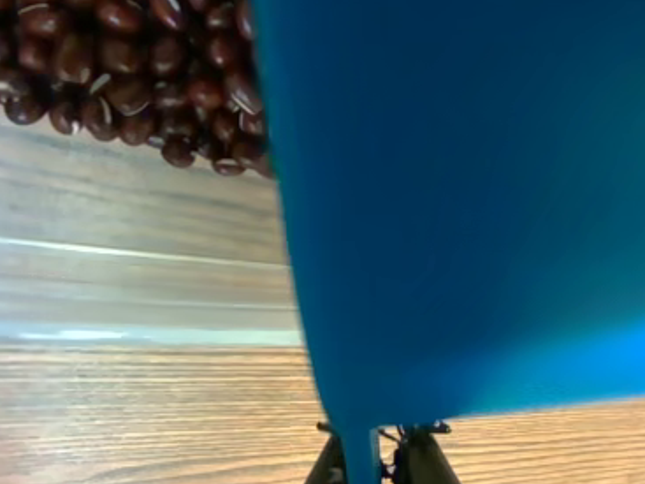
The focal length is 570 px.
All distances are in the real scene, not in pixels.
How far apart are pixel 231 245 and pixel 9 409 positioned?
3.57 inches

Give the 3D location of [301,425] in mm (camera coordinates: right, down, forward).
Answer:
(-8, 76, 241)

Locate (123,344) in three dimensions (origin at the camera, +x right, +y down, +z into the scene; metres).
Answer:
(-0.062, 0.032, 0.190)

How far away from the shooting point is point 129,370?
197mm

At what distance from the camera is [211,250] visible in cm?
17.5

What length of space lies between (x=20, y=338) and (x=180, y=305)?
4.5 cm

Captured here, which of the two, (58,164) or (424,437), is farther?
(58,164)

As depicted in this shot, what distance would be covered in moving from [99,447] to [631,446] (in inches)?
12.75

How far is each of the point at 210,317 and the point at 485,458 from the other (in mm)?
196

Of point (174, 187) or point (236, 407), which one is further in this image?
point (236, 407)

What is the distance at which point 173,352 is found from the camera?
0.647 ft

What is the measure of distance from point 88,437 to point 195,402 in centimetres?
3.8

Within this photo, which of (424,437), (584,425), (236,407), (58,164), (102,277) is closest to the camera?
(424,437)

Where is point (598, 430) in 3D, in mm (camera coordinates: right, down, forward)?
(167, 114, 325)

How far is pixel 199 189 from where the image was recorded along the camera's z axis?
162 millimetres

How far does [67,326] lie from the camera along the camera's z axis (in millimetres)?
180

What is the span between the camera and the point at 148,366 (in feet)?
0.652

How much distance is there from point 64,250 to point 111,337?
36 millimetres

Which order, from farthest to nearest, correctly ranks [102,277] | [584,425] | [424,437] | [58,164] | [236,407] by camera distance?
[584,425]
[236,407]
[102,277]
[58,164]
[424,437]

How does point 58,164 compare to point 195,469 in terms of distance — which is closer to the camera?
point 58,164

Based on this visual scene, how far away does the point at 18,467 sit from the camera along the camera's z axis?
0.212 metres

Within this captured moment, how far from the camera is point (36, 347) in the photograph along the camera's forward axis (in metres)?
0.182

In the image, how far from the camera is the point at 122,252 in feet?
0.553
